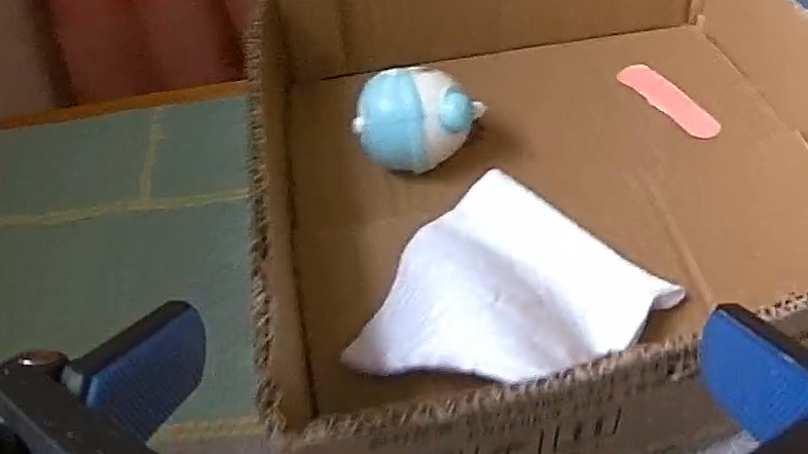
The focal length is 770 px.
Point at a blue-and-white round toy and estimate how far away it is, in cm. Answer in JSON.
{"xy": [413, 117], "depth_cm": 31.8}
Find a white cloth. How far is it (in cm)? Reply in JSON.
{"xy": [505, 289], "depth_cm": 26.7}
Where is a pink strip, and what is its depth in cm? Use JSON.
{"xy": [636, 75], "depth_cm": 39.7}
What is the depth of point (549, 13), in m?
0.41
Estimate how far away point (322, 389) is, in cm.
25.7
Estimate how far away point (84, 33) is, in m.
0.62
